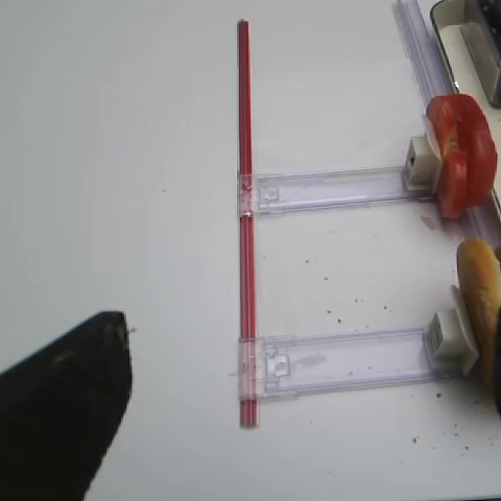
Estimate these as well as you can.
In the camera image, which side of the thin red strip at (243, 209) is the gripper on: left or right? Right.
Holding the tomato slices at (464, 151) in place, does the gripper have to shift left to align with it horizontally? No.
